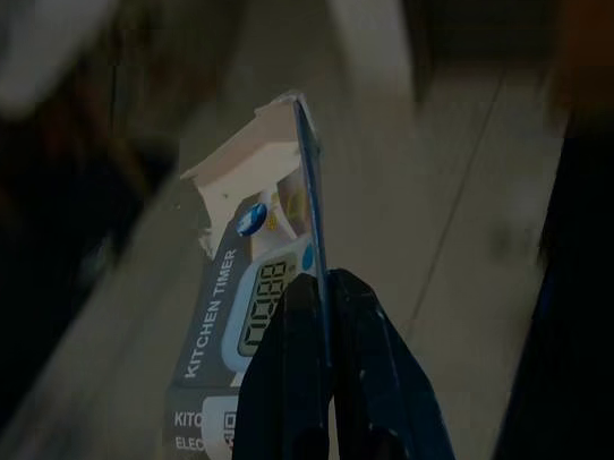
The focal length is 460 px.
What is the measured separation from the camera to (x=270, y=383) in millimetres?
73

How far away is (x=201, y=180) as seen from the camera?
7.70 inches

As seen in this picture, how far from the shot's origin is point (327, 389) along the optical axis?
7.5cm

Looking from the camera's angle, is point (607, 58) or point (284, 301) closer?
point (284, 301)

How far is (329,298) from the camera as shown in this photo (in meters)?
0.097

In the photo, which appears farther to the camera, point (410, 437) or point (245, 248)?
point (245, 248)

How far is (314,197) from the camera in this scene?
0.443 ft

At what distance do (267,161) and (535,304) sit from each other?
0.815 metres

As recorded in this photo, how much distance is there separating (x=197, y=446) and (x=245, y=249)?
67 millimetres

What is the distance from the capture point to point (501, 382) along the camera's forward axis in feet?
2.650

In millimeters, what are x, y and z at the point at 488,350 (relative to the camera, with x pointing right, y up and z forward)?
(325, -216, 836)

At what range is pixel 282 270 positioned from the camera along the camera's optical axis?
142 millimetres

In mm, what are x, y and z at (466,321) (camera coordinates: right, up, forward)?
(297, -170, 873)

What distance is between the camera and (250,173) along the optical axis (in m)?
0.178

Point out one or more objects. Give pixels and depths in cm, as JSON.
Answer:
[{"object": "kitchen timer box", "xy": [249, 315], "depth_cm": 13.7}]

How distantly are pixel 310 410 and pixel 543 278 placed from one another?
35.81 inches

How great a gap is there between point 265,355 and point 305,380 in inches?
0.40
